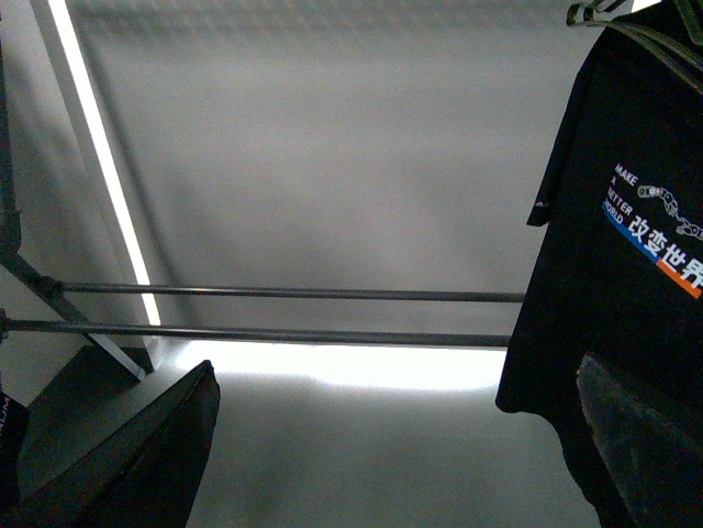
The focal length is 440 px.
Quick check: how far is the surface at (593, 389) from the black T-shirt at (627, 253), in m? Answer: I get 0.585 m.
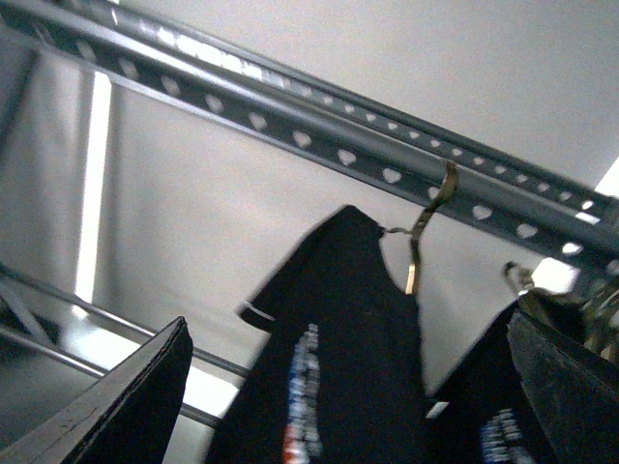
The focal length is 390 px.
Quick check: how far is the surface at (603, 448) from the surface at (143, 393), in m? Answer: I get 0.090 m.
